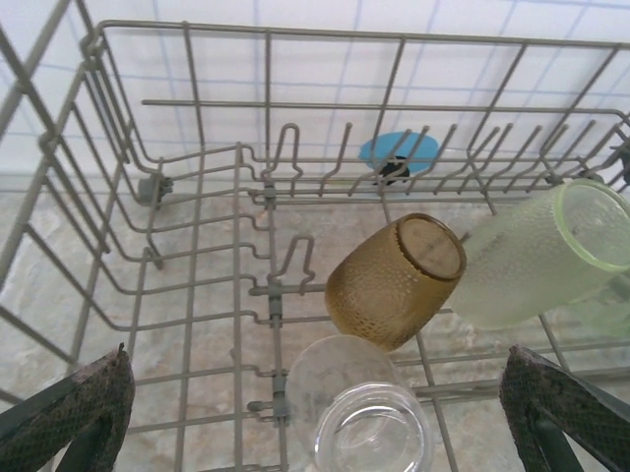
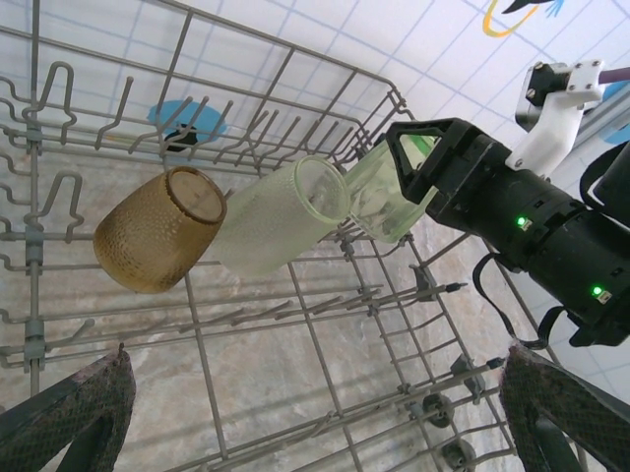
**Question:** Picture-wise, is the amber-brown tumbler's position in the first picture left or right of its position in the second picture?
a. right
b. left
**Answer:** a.

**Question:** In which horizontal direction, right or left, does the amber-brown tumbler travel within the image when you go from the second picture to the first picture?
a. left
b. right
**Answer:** b.

